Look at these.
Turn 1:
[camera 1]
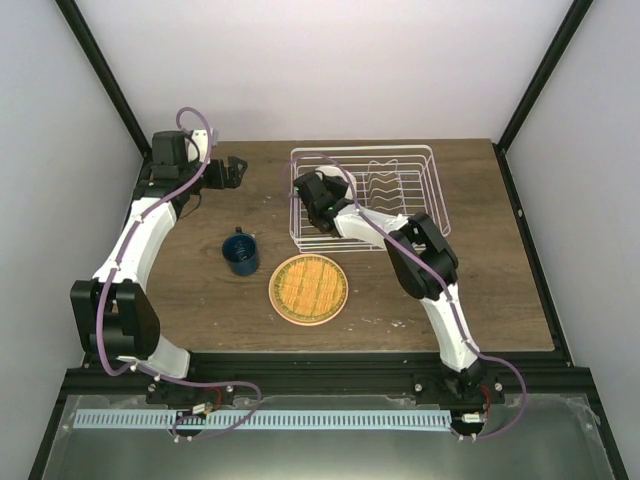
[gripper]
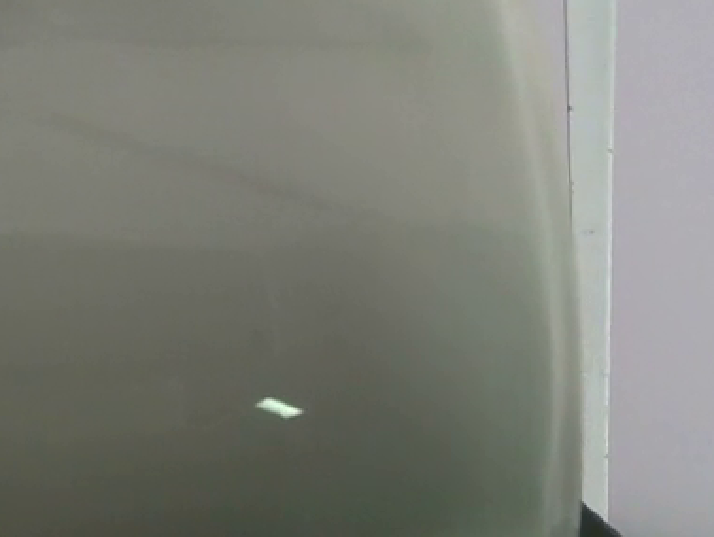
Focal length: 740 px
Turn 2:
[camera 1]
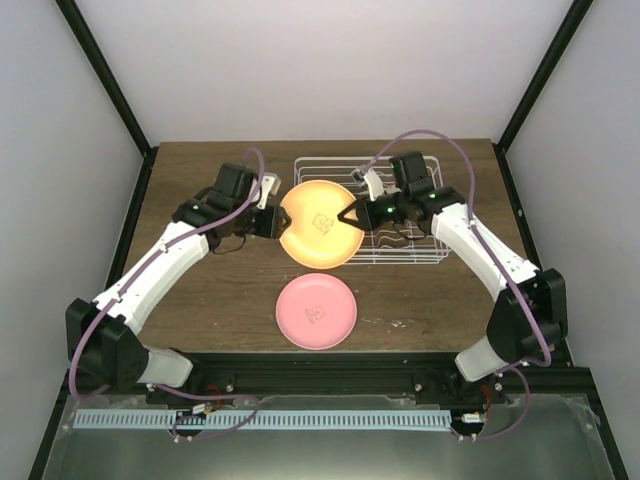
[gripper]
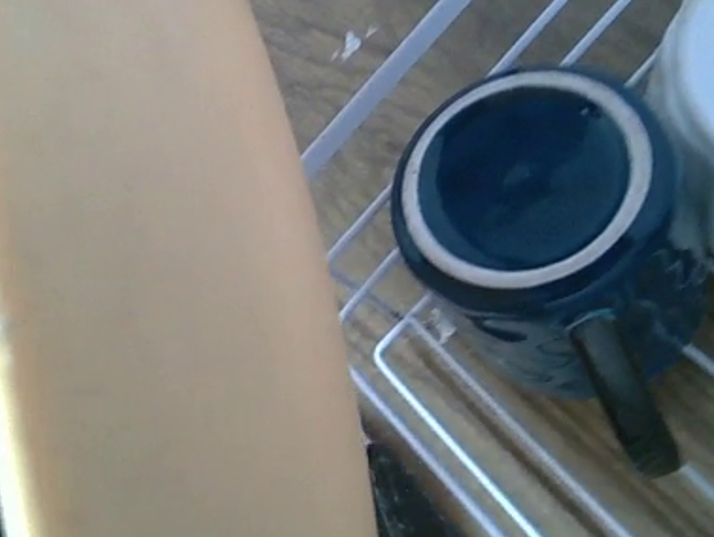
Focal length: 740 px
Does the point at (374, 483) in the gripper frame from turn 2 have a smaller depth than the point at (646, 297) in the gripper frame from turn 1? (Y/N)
Y
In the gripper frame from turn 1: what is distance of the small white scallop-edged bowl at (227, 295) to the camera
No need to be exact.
8 cm
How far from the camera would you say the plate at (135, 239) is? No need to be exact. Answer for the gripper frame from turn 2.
5 cm
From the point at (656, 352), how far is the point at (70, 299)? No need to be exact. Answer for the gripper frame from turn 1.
44 cm
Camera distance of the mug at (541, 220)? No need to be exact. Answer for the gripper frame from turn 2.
21 cm
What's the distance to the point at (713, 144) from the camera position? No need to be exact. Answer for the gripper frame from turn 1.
34 cm
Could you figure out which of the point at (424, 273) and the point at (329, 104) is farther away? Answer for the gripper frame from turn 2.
the point at (329, 104)
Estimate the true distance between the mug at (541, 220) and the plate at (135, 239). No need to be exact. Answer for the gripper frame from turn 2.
17 cm
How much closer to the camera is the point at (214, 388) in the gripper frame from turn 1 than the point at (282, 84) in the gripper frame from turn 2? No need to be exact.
34 cm
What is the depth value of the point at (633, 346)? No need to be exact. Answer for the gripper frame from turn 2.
23 cm
